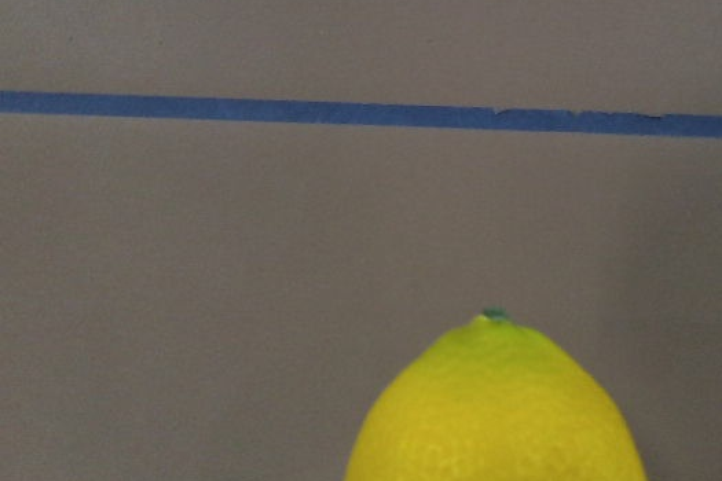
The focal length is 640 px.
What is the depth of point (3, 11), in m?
0.29
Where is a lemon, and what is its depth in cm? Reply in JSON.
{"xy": [469, 472], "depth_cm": 15.0}
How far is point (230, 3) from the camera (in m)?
0.28
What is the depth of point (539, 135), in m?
0.27
